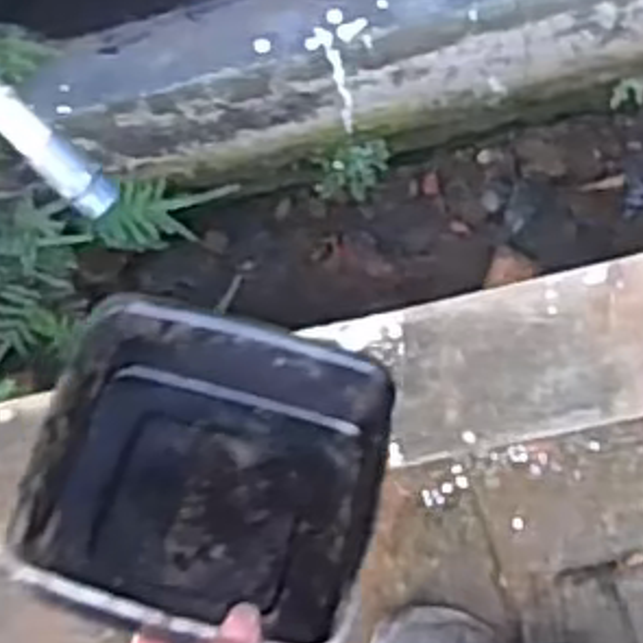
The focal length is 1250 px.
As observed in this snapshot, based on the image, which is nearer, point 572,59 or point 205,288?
point 572,59

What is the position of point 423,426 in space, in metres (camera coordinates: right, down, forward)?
(0.087, 0.088, 1.088)

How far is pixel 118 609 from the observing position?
537 millimetres

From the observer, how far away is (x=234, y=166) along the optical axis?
1483mm

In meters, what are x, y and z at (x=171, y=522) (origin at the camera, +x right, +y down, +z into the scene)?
(-0.074, 0.098, 0.620)

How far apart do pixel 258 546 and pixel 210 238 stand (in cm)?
113.3

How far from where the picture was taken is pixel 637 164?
1708 millimetres

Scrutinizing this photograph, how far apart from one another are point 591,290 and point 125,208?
23.48 inches

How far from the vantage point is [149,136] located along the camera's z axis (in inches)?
51.56

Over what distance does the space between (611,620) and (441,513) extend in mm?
190

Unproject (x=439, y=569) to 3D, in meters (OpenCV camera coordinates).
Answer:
(0.114, 0.241, 1.257)

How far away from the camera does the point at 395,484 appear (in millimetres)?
1258

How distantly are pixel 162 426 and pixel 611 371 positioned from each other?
0.549 m

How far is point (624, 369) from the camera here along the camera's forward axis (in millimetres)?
1083

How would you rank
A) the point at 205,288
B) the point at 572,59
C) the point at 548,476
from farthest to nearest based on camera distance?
the point at 205,288 > the point at 572,59 > the point at 548,476

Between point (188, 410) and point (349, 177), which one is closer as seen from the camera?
point (188, 410)

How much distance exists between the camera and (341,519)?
25.01 inches

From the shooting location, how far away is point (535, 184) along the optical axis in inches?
67.28

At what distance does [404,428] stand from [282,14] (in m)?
0.403

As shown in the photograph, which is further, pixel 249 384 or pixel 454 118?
pixel 454 118

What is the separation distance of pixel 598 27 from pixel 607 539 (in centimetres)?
51.7

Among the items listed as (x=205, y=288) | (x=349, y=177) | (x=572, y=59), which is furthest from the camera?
(x=205, y=288)

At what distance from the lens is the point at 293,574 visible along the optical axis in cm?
61.2
